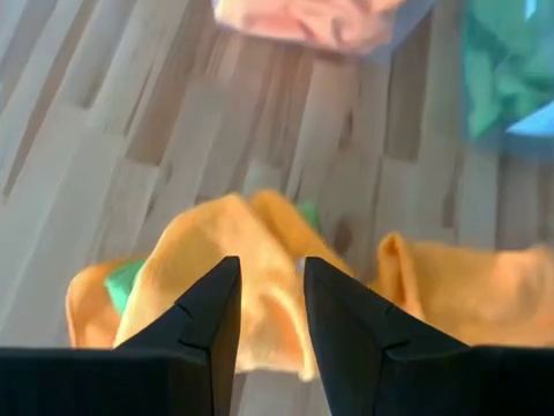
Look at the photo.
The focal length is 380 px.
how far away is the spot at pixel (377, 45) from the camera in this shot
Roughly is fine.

42 cm

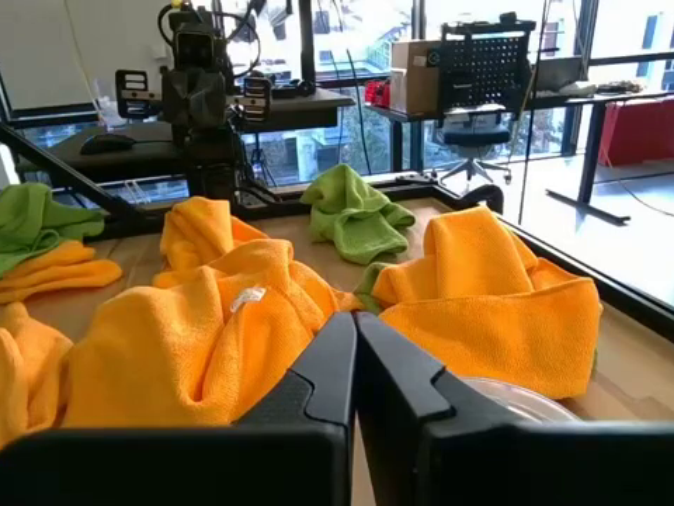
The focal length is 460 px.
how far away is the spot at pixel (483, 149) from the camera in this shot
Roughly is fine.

369 cm

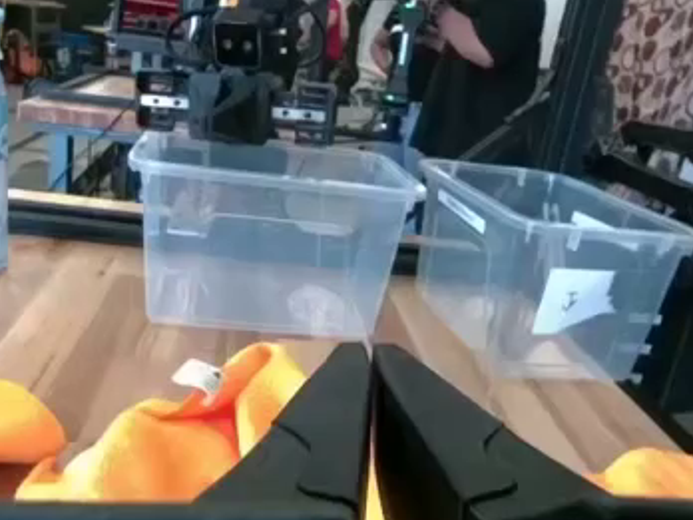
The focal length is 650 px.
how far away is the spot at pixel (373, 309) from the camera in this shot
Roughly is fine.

61 cm

